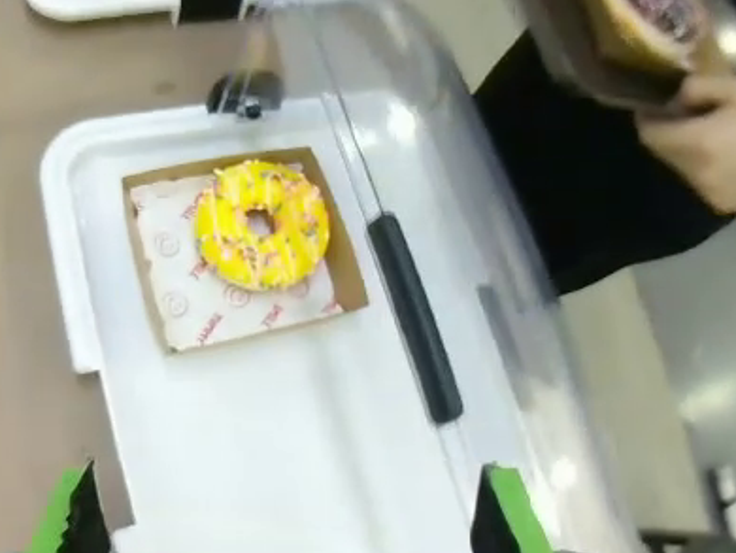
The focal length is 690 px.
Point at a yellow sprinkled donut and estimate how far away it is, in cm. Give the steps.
Position in the image: (255, 261)
Edges: (195, 225), (329, 225)
Size in pixels = 329 − 195 = 134 px
Real size ≈ 9.2 cm
Depth = focal length × real size ÷ size in pixels = 690 × 9.2 ÷ 134 = 47.4 cm
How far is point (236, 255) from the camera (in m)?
0.45
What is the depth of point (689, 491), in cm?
149.3
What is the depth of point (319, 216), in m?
0.47
